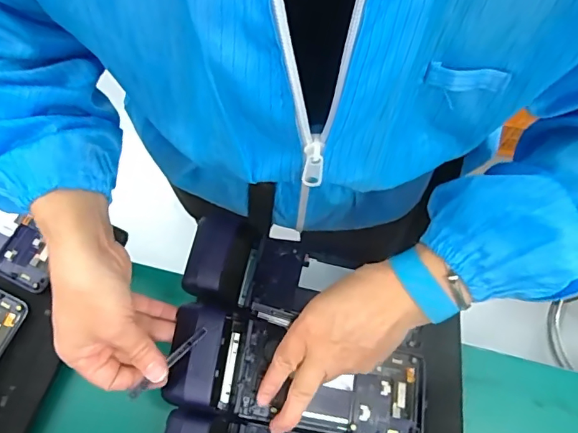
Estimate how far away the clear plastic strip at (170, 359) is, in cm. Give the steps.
Endpoints: (130, 397), (206, 330)
Physical size ≈ 7.4 cm
Size in pixels = √((206 - 130)² + (397 - 330)²) = 101 px
Focal length ≈ 470 px
Depth = focal length × physical size / size in pixels = 470 × 7.4 / 101 = 34.4 cm
